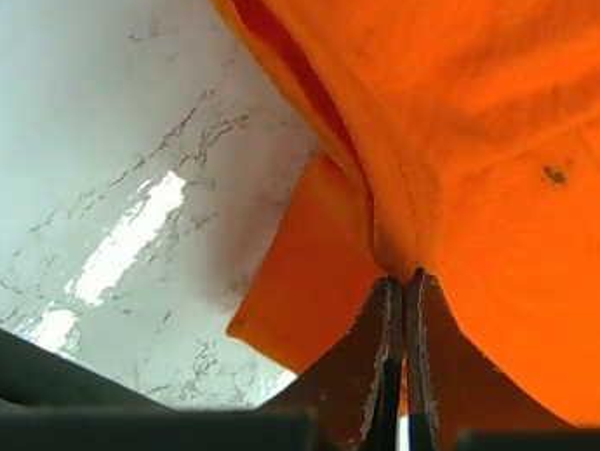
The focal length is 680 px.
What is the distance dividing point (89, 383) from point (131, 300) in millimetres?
32

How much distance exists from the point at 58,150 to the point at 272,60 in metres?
0.07

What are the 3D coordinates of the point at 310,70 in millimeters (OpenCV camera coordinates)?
(3, -46, 206)

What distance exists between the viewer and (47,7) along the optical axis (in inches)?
7.47

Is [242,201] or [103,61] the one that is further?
[242,201]

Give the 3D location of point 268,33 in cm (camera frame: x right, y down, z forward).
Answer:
(-0.9, -5.6, 20.2)

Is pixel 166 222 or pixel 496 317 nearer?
pixel 166 222

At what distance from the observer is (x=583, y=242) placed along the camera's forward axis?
279 mm

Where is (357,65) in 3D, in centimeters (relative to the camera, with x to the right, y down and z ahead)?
(1.9, -5.3, 22.3)

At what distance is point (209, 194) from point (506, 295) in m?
0.13

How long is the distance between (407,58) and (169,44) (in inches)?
3.02

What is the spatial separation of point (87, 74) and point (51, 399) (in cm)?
10.7

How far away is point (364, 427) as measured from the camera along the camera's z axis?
0.238ft

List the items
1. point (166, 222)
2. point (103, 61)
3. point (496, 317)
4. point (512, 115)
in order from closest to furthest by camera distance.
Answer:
point (103, 61), point (166, 222), point (512, 115), point (496, 317)

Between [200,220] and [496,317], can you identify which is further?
[496,317]

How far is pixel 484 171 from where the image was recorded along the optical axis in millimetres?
249

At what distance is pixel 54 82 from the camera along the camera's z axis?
0.20 metres

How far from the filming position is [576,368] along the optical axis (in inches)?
12.10

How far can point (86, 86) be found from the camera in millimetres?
200

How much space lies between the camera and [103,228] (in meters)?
0.22

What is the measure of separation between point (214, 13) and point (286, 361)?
0.388 ft

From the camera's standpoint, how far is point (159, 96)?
207 millimetres

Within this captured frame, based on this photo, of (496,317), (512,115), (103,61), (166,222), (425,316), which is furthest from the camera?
(496,317)
